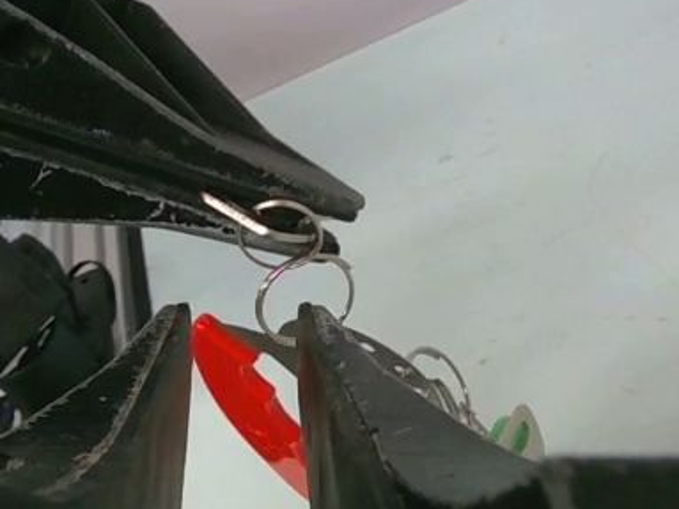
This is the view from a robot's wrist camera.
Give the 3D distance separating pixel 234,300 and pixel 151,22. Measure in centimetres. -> roughly 36.2 cm
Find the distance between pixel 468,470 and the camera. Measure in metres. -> roughly 0.072 m
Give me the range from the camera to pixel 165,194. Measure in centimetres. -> roughly 15.0 cm
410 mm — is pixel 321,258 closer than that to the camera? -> yes
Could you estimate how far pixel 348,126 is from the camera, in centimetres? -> roughly 61.7 cm
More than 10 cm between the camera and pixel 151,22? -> yes
